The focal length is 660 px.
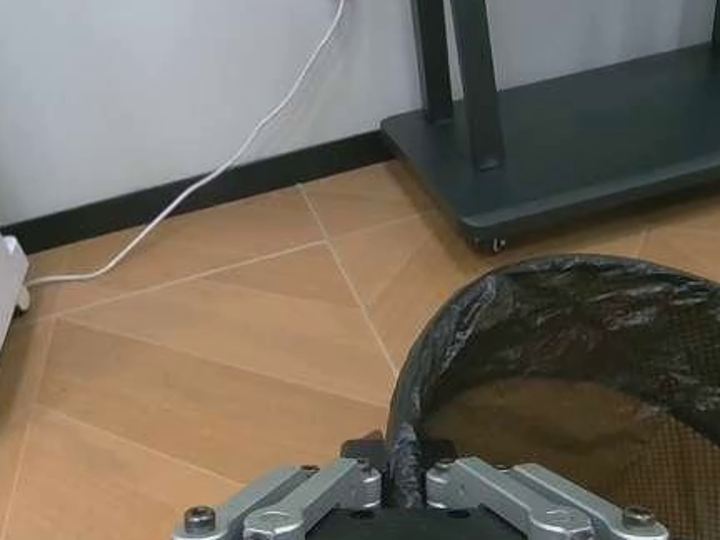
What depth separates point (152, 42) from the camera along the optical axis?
1015mm

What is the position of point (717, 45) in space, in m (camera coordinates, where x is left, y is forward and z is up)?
(-0.610, 1.129, 0.382)

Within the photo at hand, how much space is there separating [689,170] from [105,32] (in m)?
0.836

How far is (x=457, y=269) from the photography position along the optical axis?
0.858m

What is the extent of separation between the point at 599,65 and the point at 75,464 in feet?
3.579

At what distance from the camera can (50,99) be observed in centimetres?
101.4

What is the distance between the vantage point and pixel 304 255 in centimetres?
95.4

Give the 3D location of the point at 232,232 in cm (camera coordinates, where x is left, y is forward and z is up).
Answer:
(20.3, 105.4, 5.9)

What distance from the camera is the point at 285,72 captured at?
108.6cm

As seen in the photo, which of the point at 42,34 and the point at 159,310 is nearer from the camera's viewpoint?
the point at 159,310

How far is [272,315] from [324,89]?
18.06 inches

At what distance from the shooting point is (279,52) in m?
1.068

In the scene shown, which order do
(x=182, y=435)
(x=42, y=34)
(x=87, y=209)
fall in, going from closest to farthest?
1. (x=182, y=435)
2. (x=42, y=34)
3. (x=87, y=209)

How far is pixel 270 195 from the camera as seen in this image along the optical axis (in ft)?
3.769

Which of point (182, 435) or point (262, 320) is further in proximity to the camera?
point (262, 320)

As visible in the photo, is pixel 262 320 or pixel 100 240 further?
pixel 100 240

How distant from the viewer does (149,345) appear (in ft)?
2.697

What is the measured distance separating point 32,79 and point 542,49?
843 mm

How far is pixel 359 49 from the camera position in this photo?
1098mm

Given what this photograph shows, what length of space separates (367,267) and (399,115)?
351mm

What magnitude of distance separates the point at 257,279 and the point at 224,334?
0.125 m

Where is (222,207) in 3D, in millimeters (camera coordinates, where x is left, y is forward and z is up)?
(237, 1140, 107)

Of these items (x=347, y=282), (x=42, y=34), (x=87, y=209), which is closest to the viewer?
(x=347, y=282)
